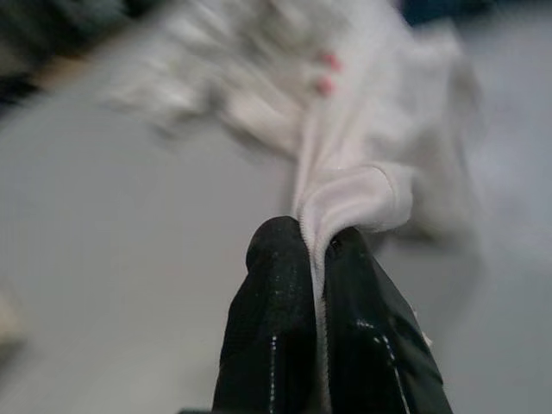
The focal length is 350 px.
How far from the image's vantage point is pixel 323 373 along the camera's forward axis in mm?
64

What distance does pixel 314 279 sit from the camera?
0.072m

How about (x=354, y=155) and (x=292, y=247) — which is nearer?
(x=292, y=247)

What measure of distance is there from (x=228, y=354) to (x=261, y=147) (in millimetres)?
180

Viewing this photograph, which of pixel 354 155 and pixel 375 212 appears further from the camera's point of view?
pixel 354 155

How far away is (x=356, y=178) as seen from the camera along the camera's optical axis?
0.090 m

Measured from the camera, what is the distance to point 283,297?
6.3cm

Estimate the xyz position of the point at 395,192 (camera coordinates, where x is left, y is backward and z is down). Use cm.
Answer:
(-3.0, -9.1, -0.4)

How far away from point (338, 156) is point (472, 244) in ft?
0.195

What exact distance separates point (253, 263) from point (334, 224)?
21mm

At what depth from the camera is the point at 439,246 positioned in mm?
129

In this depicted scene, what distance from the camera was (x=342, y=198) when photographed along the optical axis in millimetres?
87

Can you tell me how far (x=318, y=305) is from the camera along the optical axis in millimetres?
69

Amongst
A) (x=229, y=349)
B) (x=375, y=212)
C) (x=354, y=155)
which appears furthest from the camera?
(x=354, y=155)

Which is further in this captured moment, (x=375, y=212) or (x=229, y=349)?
(x=375, y=212)

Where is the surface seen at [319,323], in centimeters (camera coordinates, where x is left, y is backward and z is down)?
(-0.7, -6.7, 2.2)

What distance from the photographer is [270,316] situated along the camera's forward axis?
60 millimetres

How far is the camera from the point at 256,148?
9.08 inches

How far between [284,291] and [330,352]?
0.014m

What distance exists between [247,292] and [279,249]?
0.011m

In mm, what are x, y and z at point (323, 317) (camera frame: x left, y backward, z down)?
(-8, -67, 21)

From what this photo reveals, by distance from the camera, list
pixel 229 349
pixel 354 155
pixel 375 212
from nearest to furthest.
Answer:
pixel 229 349 → pixel 375 212 → pixel 354 155

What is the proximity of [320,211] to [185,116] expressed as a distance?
243mm
